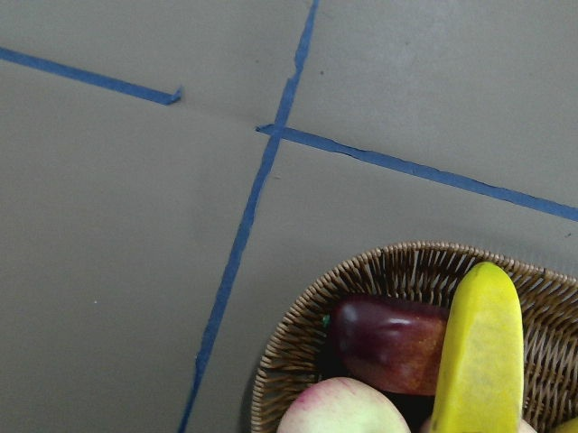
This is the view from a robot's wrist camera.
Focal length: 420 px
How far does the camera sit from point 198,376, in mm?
320mm
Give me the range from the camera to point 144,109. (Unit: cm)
34.4cm
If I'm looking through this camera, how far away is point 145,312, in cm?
32.6cm
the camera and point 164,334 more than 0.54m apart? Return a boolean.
False
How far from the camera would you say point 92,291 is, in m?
0.329m
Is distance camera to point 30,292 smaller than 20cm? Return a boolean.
False
